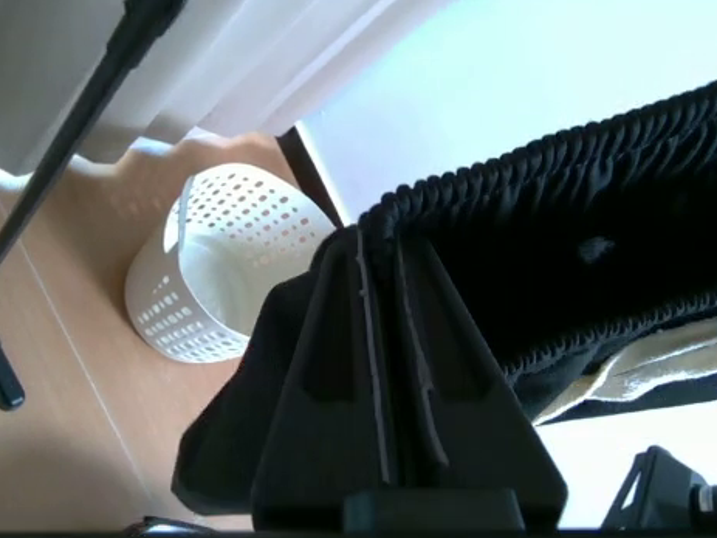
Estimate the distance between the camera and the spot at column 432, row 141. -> About 1.339 m.
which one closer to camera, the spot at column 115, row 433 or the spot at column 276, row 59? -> Should be the spot at column 115, row 433.
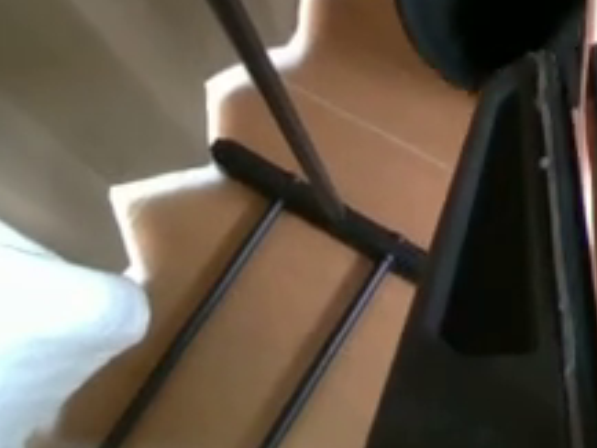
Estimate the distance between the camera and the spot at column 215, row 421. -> About 1.133 m.
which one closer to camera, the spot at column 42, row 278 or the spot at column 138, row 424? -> Should be the spot at column 42, row 278.
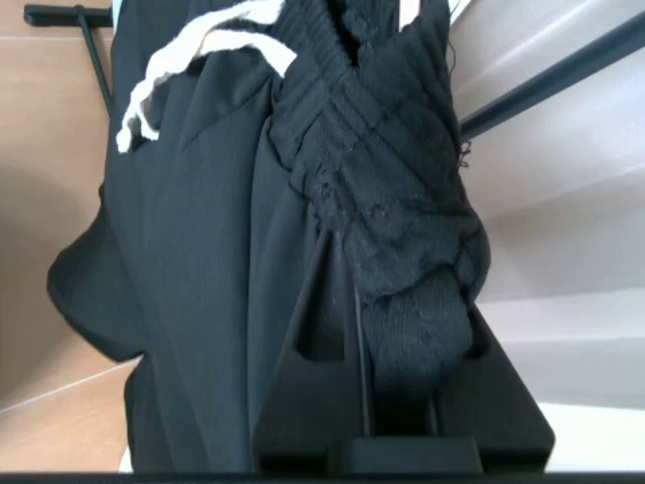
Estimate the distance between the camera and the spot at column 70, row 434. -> About 0.940 m.
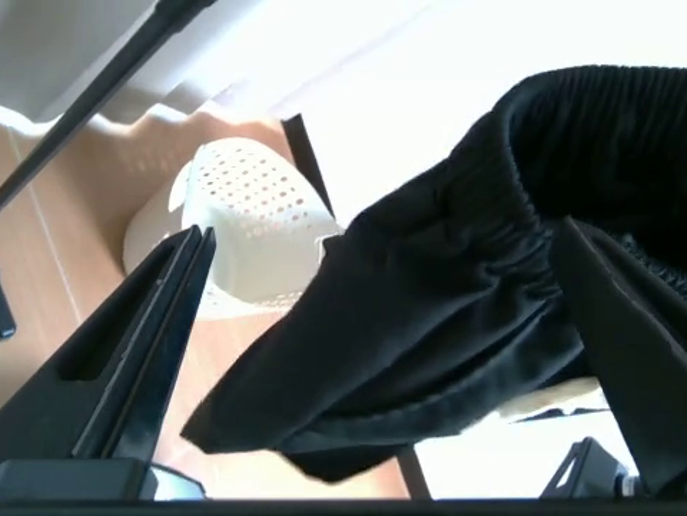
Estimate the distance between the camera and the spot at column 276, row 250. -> About 1.237 m.
